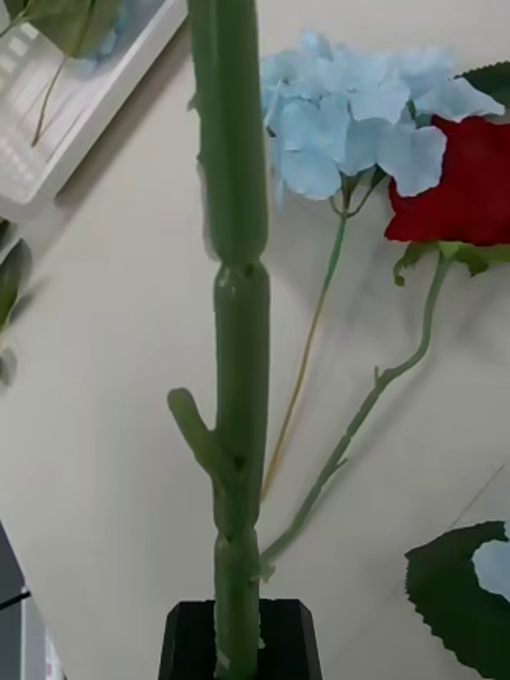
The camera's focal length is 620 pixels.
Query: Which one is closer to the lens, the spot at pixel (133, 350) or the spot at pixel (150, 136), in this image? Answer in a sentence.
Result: Of the spot at pixel (150, 136) and the spot at pixel (133, 350), the one nearer the lens is the spot at pixel (133, 350).
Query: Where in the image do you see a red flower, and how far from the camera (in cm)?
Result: (474, 181), 29.4cm
